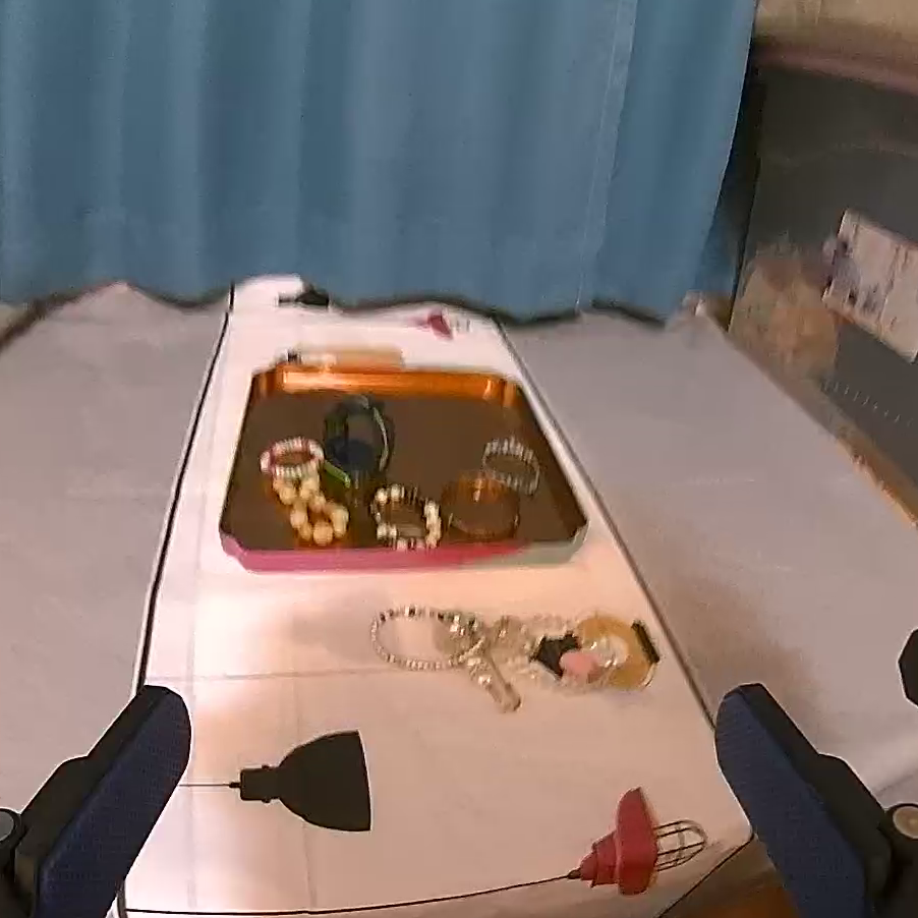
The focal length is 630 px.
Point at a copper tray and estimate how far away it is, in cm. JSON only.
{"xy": [550, 468], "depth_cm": 49.7}
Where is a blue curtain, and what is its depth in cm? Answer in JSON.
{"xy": [254, 51], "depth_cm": 52.7}
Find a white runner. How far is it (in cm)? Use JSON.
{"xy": [356, 794], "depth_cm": 27.9}
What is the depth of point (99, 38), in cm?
46.8
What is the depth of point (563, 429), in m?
0.564
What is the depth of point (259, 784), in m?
0.275
